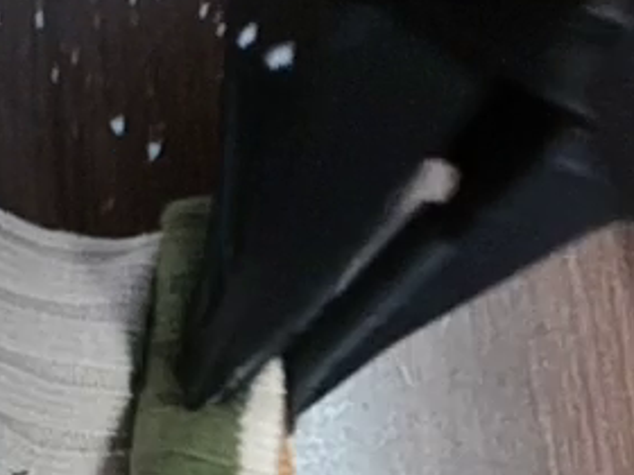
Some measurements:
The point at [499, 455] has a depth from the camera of 18.0 cm.
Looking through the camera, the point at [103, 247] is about 14.7 cm away.
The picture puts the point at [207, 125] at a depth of 16.4 cm.
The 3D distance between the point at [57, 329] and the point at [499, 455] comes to 11.0 cm.
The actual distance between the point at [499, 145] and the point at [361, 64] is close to 2.9 cm.
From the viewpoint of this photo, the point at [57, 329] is 13.8 cm away.
